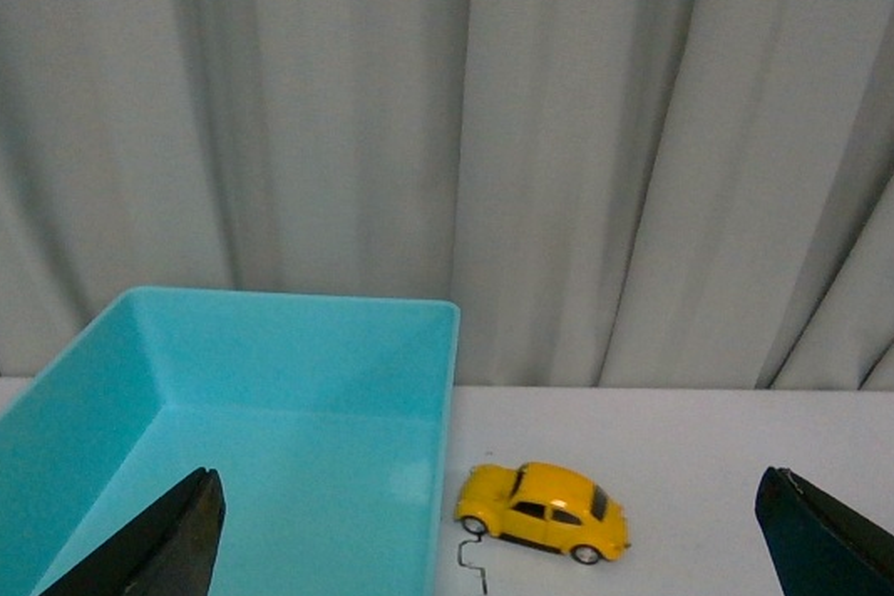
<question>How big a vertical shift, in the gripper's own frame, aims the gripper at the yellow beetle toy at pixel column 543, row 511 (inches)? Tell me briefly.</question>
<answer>Should be 8.8 inches down.</answer>
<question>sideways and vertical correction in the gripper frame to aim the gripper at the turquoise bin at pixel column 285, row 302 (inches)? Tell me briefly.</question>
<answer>The gripper should go 4.0 inches left and 5.7 inches down.</answer>
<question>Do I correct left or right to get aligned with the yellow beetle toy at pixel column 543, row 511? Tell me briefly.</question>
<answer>I'd say right.</answer>
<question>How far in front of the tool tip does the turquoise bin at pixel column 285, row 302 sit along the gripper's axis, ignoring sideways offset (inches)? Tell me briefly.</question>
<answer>Roughly 13.3 inches ahead of the tips.</answer>
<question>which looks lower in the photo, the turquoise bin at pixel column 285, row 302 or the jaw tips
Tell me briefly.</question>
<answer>The jaw tips are lower in the photo.</answer>
